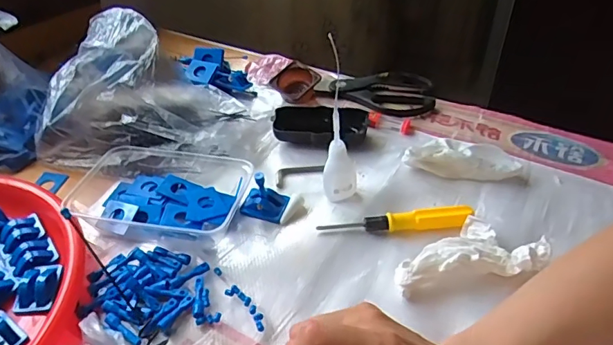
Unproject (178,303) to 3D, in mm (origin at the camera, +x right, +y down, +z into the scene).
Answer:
(-107, 110, 395)

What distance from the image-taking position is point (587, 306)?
359 millimetres

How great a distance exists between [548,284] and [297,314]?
191 mm

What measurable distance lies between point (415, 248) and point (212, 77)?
0.348 m

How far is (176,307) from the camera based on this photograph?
39.3 centimetres

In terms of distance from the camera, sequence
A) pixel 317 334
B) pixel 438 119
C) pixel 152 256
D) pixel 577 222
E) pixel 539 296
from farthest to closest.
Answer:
pixel 438 119, pixel 577 222, pixel 152 256, pixel 539 296, pixel 317 334

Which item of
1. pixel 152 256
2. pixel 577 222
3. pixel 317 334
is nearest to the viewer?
pixel 317 334

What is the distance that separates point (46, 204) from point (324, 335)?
339 mm

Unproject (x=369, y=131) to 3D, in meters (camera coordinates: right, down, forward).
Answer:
(0.075, -0.050, 0.588)

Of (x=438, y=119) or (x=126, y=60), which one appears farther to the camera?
(x=438, y=119)

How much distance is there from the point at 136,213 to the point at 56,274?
3.52 inches

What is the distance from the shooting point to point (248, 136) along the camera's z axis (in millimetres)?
565

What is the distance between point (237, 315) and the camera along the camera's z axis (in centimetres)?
39.3

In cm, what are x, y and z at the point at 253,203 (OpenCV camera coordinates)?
(-5.4, 3.1, 48.0)

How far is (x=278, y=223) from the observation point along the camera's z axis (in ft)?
1.563

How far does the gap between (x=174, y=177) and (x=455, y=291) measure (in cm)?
29.5

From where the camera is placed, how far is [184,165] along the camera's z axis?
0.522m

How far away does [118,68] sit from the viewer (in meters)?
0.521

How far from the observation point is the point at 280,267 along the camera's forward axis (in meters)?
0.430

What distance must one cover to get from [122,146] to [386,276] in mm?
313

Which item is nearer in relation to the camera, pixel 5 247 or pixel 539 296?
pixel 539 296

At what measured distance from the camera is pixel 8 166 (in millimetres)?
537

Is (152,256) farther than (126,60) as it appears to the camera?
No
